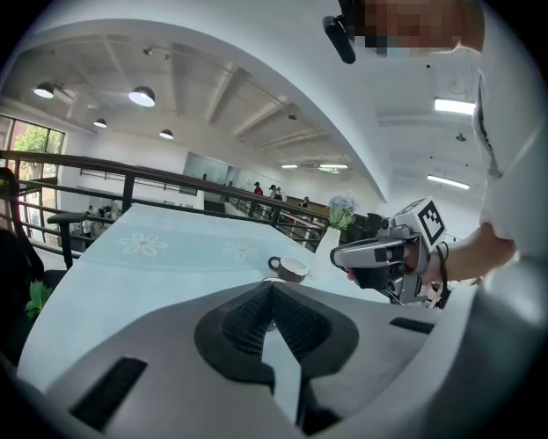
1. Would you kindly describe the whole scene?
A gripper reaches over a pale blue table with white flower designs, where a small cup is lying. On the right, a person's arm is next to another gripper device with a black-and-white marker, near a vase of bluish flowers. Behind the table are a dark railing and a bright, white-walled space with ceiling lamps and a few people in the distance.
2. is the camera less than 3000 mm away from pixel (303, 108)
Yes
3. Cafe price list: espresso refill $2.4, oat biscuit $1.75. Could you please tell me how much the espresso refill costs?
$2.4
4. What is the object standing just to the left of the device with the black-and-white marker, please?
A white vase of bluish flowers
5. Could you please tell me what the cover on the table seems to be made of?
It looks like a smooth fabric or plastic sheet.
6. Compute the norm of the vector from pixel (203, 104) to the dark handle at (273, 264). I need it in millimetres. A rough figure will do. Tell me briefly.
Around 5758 mm.
